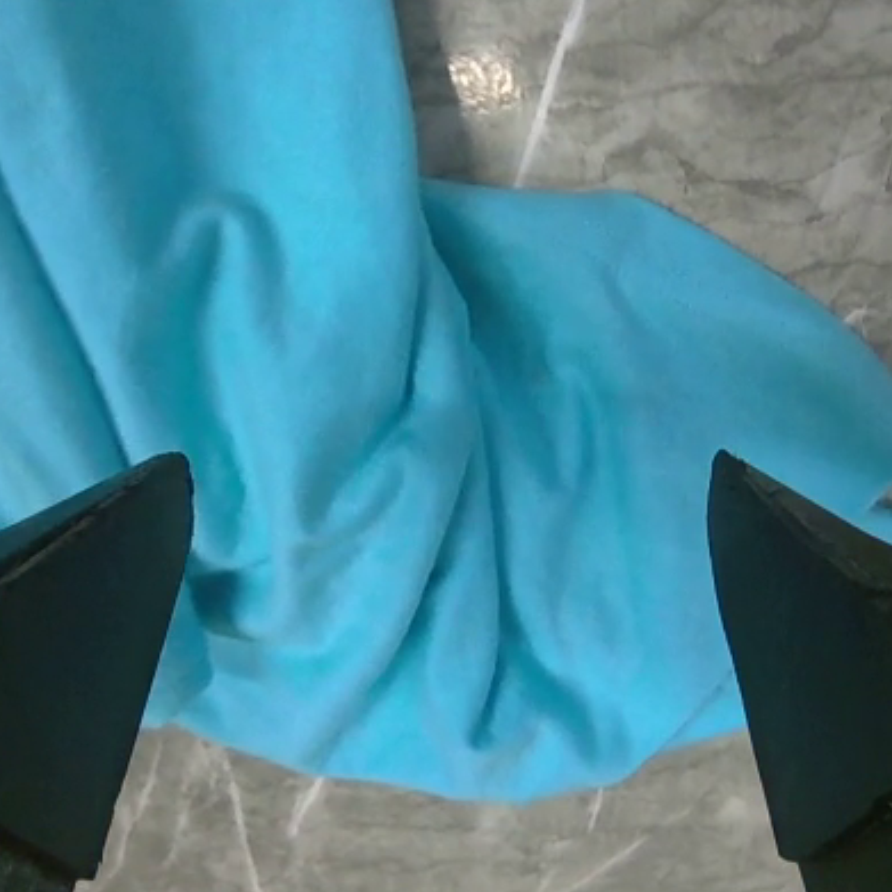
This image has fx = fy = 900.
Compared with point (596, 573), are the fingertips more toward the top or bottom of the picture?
top
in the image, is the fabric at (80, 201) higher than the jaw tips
yes
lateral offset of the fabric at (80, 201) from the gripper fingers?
0.072 meters to the left
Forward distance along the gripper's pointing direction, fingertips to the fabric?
0.054 meters
